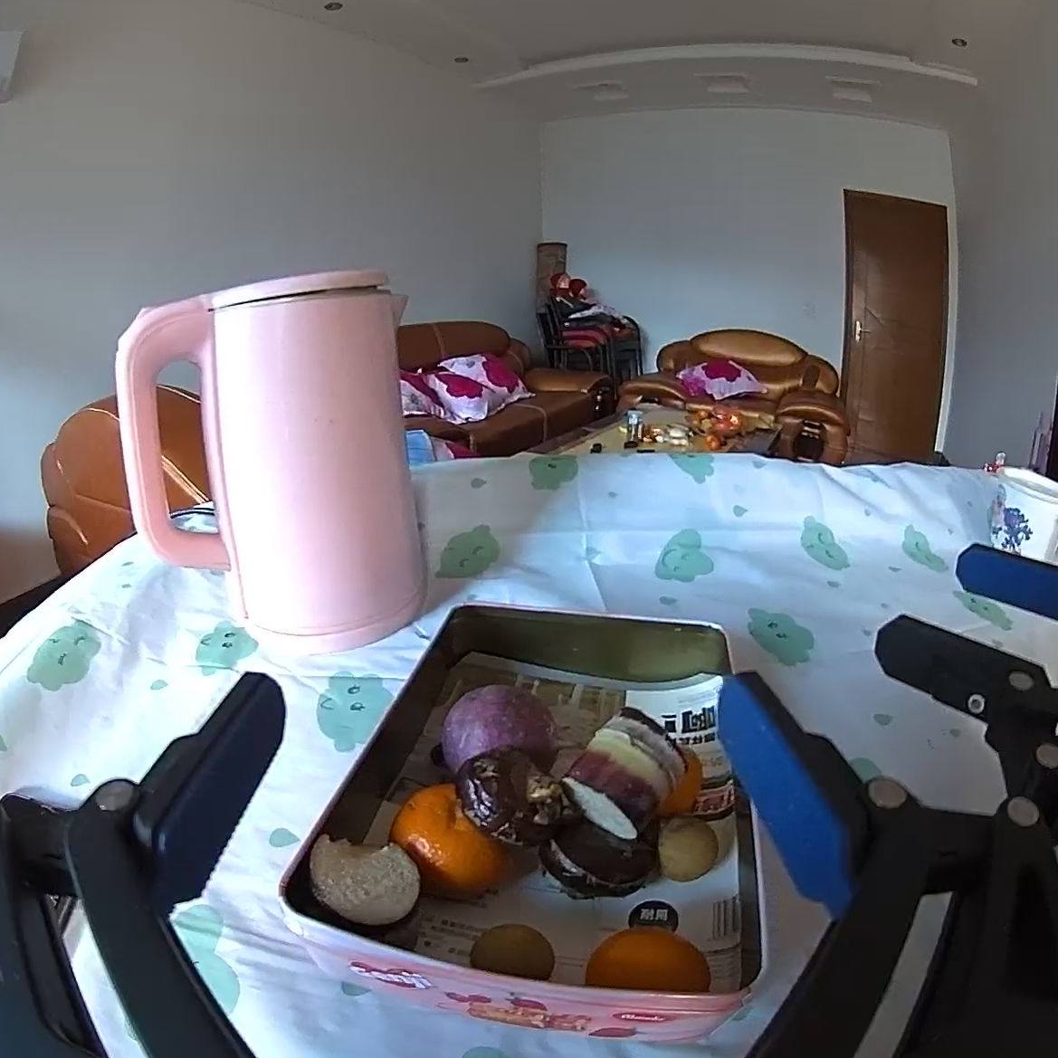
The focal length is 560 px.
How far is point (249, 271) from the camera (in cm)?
230.5
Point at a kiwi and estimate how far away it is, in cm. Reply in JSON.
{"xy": [512, 952], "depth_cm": 13.9}
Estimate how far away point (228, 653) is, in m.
0.326
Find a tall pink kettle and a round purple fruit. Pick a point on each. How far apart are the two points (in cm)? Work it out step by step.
Tall pink kettle: pixel (316, 466), depth ≈ 30.4 cm
Round purple fruit: pixel (499, 717), depth ≈ 21.2 cm
Offset across the image ≈ 15.2 cm
Depth offset = 30.4 - 21.2 = 9.2 cm
Straight-line distance = √(offset across the image² + depth offset²) = √(15.2² + 9.2²) = 17.8 cm
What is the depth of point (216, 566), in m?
0.323
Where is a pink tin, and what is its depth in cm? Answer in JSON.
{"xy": [587, 622], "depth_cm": 29.0}
